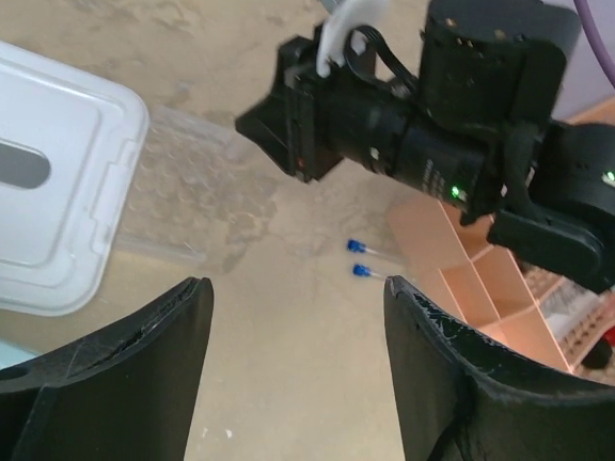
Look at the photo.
Moving straight along its axis, the tool tip reaches the level of the white lid @ (3, 134) after 21.0 cm.
The side-to-side move that centers the gripper on the white lid @ (3, 134) is 24.8 cm to the left.
